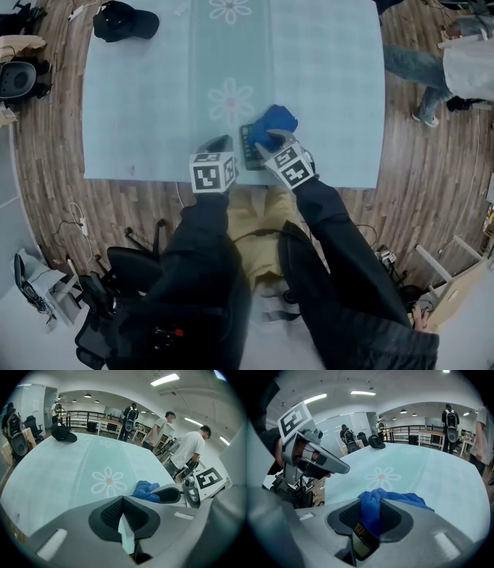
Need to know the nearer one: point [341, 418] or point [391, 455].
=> point [391, 455]
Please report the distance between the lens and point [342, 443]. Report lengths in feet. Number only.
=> 9.4
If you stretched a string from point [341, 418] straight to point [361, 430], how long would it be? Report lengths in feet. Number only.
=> 4.3
